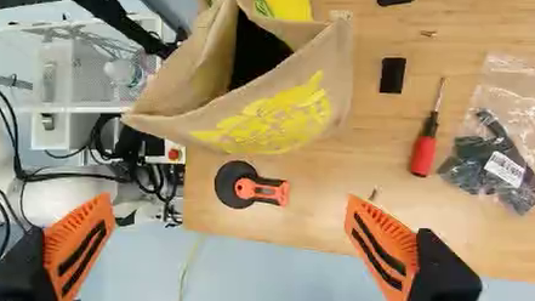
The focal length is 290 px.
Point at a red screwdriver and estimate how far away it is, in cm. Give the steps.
Position in the image: (420, 163)
Edge pixels: (418, 175), (442, 78)
Size in pixels = √((442 - 418)² + (175 - 78)²) = 100 px
Real size ≈ 17.4 cm
Depth = focal length × real size / size in pixels = 290 × 17.4 / 100 = 50.5 cm
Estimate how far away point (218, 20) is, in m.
0.29
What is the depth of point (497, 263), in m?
0.46
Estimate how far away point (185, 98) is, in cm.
29.6
